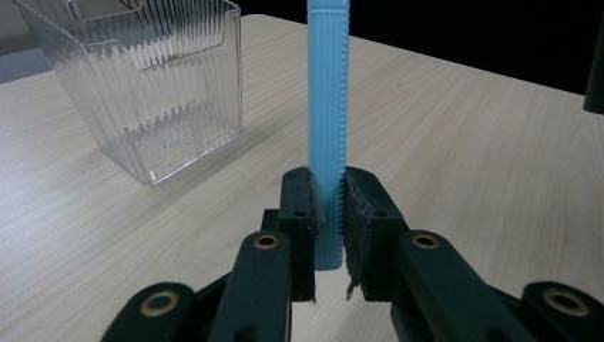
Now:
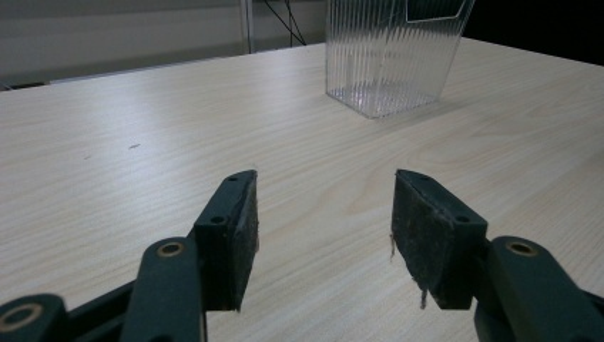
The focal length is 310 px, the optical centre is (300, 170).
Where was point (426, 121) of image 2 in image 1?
[219, 173]
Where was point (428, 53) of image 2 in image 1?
[196, 96]
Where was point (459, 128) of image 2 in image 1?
[255, 177]
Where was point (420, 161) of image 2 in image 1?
[193, 255]
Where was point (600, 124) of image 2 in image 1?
[397, 136]
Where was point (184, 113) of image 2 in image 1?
out of view
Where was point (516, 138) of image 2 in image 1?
hidden
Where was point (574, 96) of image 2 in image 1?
[382, 97]
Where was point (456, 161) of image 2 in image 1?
[238, 241]
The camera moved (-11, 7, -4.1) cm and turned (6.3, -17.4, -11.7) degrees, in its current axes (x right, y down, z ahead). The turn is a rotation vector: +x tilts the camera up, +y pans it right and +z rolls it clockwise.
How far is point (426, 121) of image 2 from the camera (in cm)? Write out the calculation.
Match in image 1: (219, 173)
Lens distortion: small
With the camera's turn undone = (219, 173) rotated by (-6.3, 17.4, 11.7) degrees = (312, 200)
Parallax in x = 312 - 426 = -114 px
Pixels from centre = 312 - 300 = 12 px
Depth = (focal length * move right - pixels from centre * move ahead) / parallax = (310 * (-11) - 12 * (-4.1)) / (-114) = (-3410 - (-49.2)) / (-114) = -3360.8 / (-114) = 29.5 cm
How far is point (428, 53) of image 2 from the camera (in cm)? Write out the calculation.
Match in image 1: (196, 96)
Lens distortion: small
With the camera's turn undone = (196, 96) rotated by (-6.3, 17.4, 11.7) degrees = (307, 125)
Parallax in x = 307 - 428 = -121 px
Pixels from centre = 307 - 300 = 7 px
Depth = (focal length * move right - pixels from centre * move ahead) / parallax = (310 * (-11) - 7 * (-4.1)) / (-121) = (-3410 - (-28.7)) / (-121) = -3381.3 / (-121) = 27.9 cm
